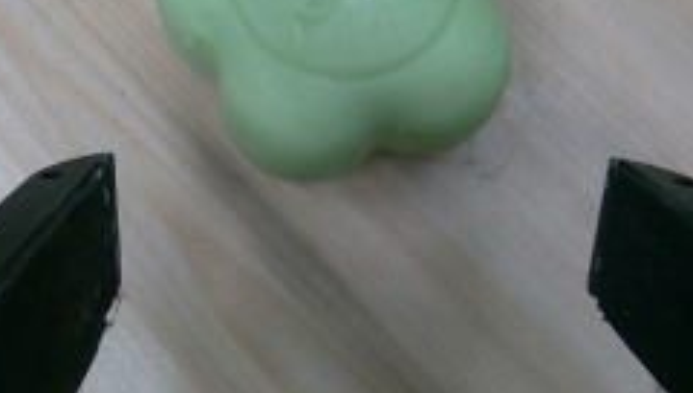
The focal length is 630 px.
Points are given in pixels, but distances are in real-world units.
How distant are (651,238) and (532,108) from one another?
0.191 feet

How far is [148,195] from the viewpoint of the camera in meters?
0.130

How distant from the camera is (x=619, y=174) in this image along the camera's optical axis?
0.090 metres

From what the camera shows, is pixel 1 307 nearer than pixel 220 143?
Yes

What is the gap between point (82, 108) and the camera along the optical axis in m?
0.131

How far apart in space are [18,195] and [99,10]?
0.236ft

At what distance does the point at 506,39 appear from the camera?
10.6 cm

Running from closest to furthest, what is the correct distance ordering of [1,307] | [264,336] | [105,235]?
[1,307] → [105,235] → [264,336]

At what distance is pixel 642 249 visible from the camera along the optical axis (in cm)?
8.7

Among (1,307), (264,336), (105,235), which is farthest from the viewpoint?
(264,336)

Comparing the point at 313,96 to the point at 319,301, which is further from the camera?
the point at 319,301

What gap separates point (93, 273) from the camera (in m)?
0.083

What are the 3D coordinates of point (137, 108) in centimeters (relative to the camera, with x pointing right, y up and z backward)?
(-4.5, 1.9, -13.2)

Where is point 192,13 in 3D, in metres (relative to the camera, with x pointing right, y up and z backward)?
(-0.026, 0.031, -0.102)

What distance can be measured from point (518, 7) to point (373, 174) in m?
0.050

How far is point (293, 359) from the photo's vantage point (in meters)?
0.129

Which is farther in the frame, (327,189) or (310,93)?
(327,189)

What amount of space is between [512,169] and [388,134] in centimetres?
4.0

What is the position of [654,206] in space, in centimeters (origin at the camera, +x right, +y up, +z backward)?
(3.9, -0.1, -8.4)

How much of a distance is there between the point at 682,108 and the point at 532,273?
49 millimetres

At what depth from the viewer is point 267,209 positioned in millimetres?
132

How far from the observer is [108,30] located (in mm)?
133

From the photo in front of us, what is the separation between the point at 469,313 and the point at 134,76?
87 millimetres
